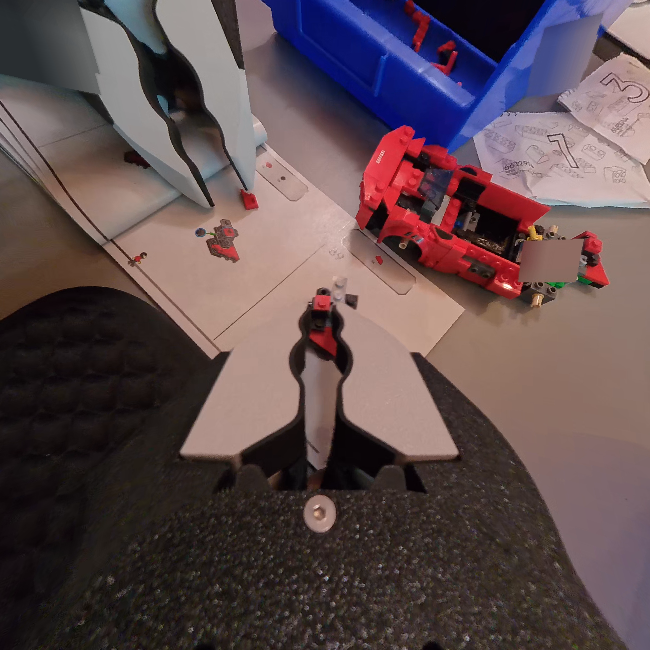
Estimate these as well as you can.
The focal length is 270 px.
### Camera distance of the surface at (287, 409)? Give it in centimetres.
That's 7.4 centimetres.

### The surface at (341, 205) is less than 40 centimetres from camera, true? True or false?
True.

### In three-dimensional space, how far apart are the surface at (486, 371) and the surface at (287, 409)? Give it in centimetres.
I'd say 13.7 centimetres.

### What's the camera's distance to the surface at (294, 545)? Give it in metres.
Its depth is about 0.046 metres.

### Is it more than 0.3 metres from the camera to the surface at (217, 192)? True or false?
False.

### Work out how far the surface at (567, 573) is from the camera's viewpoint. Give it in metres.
Somewhere near 0.046 metres.

